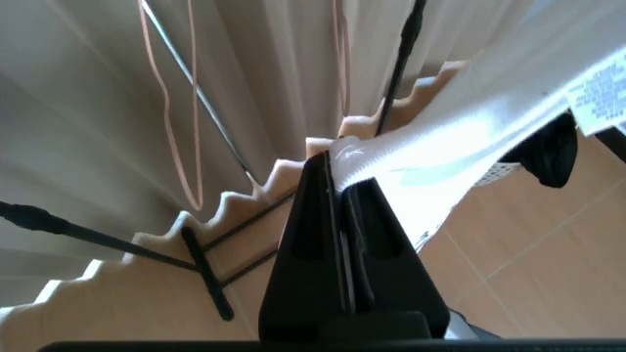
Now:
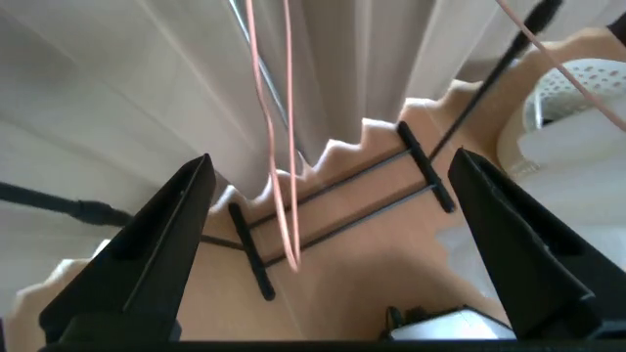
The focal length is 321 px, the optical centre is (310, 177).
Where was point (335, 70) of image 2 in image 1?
[267, 88]
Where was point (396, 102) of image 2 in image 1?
[332, 116]
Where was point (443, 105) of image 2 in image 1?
[378, 121]
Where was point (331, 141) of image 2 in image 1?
[278, 160]
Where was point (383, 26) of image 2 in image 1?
[305, 49]
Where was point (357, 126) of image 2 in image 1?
[298, 142]
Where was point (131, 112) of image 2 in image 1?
[70, 131]
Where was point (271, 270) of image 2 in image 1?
[228, 289]
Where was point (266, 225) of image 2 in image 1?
[220, 245]
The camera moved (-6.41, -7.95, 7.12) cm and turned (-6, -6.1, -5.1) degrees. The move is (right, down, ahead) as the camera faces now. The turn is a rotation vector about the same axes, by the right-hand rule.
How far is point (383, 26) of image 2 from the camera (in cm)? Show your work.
Match in image 1: (305, 49)
Lens distortion: small
With the camera's turn undone = (305, 49) rotated by (6, 6.1, 5.1) degrees = (353, 9)
Parallax in x = 353 - 383 = -30 px
Pixels from centre = 353 - 310 = 43 px
Depth = (focal length * move right - pixels from centre * move ahead) / parallax = (321 * (-6.41) - 43 * 7.12) / (-30) = (-2057.61 - 306.16) / (-30) = -2363.77 / (-30) = 78.8 cm
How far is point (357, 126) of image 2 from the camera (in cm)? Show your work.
Match in image 1: (298, 142)
Lens distortion: small
With the camera's turn undone = (298, 142) rotated by (6, 6.1, 5.1) degrees = (337, 108)
Parallax in x = 337 - 357 = -20 px
Pixels from centre = 337 - 310 = 27 px
Depth = (focal length * move right - pixels from centre * move ahead) / parallax = (321 * (-6.41) - 27 * 7.12) / (-20) = (-2057.61 - 192.24) / (-20) = -2249.85 / (-20) = 112.5 cm
